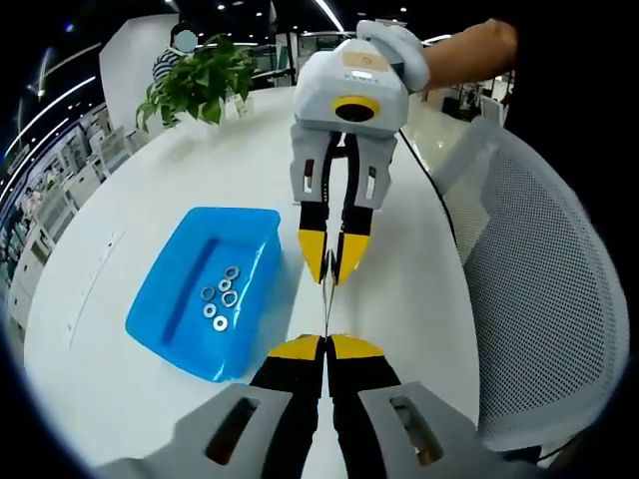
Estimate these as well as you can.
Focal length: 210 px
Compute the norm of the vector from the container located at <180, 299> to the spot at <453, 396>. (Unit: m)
0.295 m

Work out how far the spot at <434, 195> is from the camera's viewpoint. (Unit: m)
0.311 m

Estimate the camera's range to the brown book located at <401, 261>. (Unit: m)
The camera can't see the brown book from here.

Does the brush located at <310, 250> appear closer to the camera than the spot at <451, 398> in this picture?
I don't see the brush anywhere in the frame.

